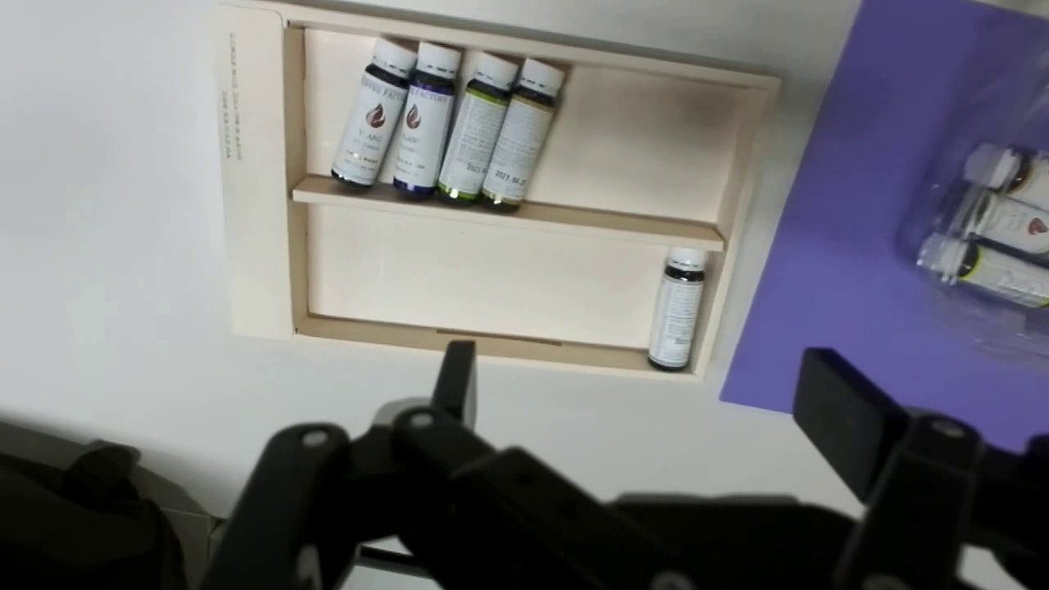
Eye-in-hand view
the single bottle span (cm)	8
